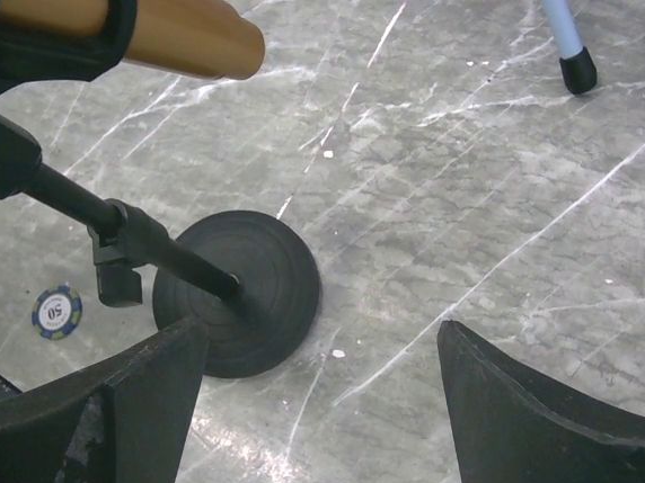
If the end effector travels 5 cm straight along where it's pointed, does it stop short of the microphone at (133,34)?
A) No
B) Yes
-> B
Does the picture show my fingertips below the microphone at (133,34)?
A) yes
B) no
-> A
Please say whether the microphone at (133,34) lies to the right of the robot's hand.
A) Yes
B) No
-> B
